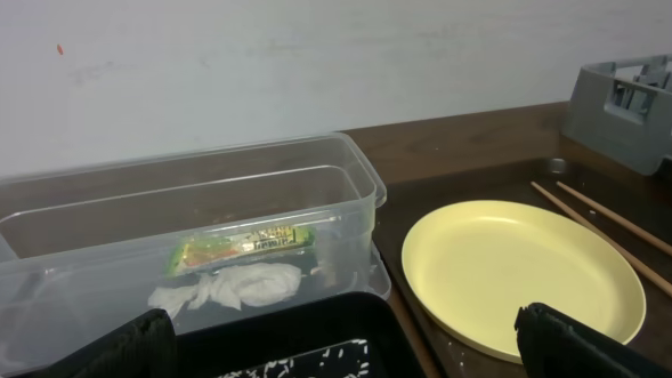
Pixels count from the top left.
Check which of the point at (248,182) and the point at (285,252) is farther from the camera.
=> The point at (248,182), it's more distant.
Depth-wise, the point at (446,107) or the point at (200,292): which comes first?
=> the point at (200,292)
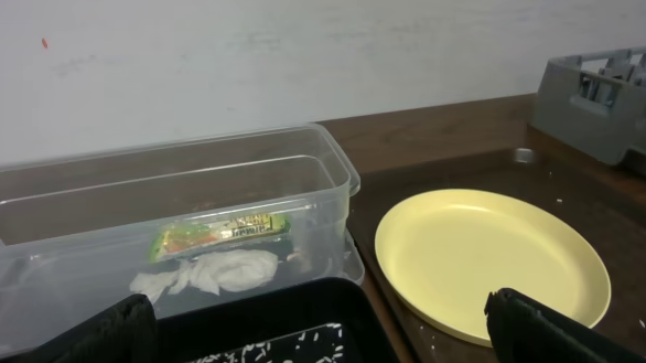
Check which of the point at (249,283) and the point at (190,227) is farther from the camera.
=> The point at (249,283), it's more distant.
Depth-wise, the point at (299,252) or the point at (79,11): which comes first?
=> the point at (299,252)
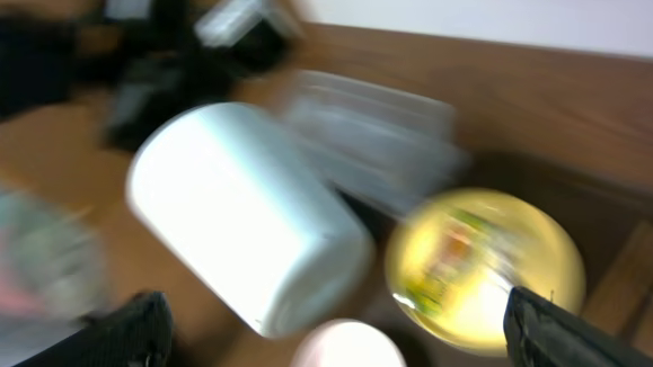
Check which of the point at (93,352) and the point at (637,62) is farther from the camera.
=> The point at (637,62), it's more distant.
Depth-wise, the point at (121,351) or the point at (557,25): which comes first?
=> the point at (121,351)
